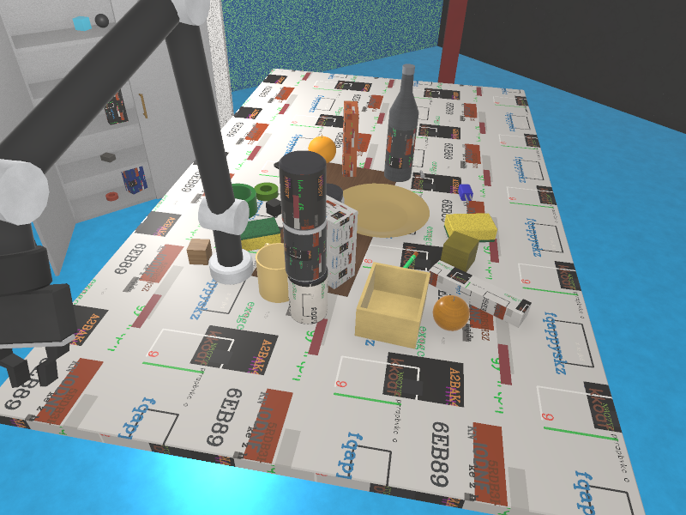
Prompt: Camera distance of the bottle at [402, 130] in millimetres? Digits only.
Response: 1309

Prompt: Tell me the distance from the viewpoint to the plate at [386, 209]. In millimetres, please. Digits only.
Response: 1284

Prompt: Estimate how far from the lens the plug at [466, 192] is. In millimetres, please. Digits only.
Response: 1319

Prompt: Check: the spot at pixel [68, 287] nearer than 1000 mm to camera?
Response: yep

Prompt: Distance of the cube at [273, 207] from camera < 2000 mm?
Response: yep

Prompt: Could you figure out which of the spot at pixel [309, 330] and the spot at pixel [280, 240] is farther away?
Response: spot at pixel [280, 240]

